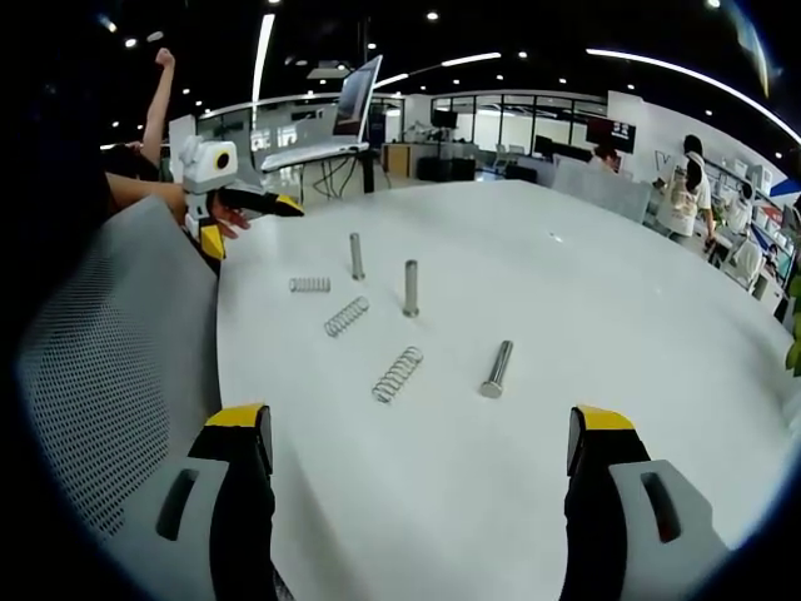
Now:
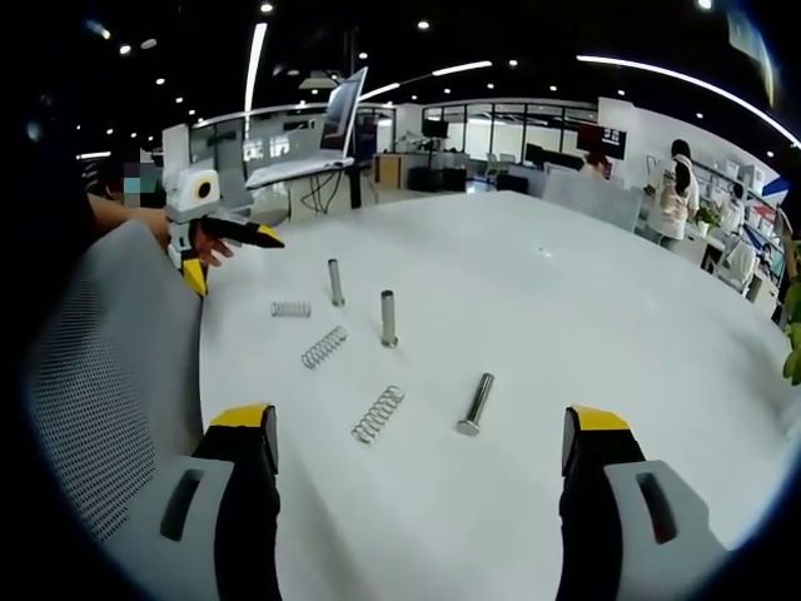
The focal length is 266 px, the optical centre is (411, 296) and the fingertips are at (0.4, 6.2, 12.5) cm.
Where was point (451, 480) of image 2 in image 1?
[474, 439]
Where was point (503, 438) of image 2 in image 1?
[524, 404]
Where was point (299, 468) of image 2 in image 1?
[318, 433]
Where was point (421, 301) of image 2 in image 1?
[440, 276]
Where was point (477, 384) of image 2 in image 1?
[498, 349]
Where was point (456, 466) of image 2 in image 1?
[476, 428]
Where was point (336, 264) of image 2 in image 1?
[357, 239]
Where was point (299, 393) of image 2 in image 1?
[320, 361]
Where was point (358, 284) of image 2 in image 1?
[377, 262]
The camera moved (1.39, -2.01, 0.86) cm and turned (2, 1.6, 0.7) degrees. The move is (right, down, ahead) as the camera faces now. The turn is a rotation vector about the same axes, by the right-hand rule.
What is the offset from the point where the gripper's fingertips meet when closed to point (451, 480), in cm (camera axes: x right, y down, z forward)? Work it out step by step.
In image 1: (474, 439)
Lens distortion: too large to triangulate
Estimated depth ≈ 14.7 cm
Right of the camera ≈ 2.7 cm
Down from the camera ≈ 12.4 cm
From the fingertips = (right, down, depth) − fingertips = (2.7, 12.4, 14.7) − (0.4, 6.2, 12.5) = (2.3, 6.2, 2.2) cm
Between the fingers? no
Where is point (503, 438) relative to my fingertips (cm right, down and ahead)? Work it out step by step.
In image 1: (524, 404)
Lens distortion: too large to triangulate
Estimated depth ≈ 17.3 cm
Right of the camera ≈ 7.1 cm
Down from the camera ≈ 10.9 cm
From the fingertips = (right, down, depth) − fingertips = (7.1, 10.9, 17.3) − (0.4, 6.2, 12.5) = (6.7, 4.7, 4.8) cm
Between the fingers? no
